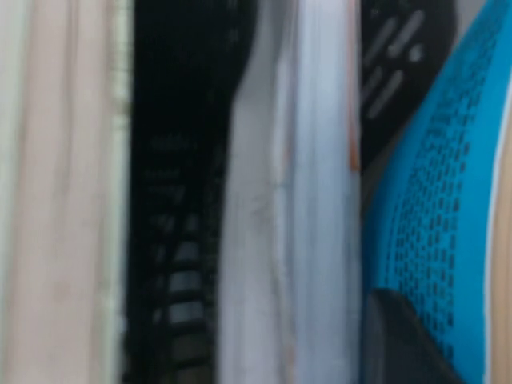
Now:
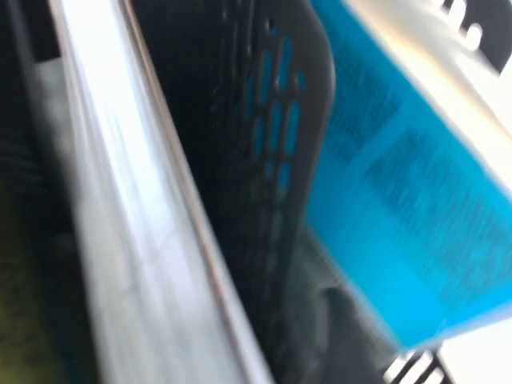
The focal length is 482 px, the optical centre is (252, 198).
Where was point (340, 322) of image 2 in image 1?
on the gripper
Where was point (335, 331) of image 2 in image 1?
on the gripper
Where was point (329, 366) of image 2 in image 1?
on the gripper
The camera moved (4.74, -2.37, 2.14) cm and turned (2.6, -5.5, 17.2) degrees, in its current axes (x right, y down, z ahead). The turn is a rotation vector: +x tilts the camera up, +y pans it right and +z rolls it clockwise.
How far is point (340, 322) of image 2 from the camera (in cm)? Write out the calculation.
Same point in image 1: it moves with the camera, so can't triangulate
Depth ~ 9.2 cm
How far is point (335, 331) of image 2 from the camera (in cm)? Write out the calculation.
Same point in image 1: it moves with the camera, so can't triangulate
Depth ~ 8.8 cm
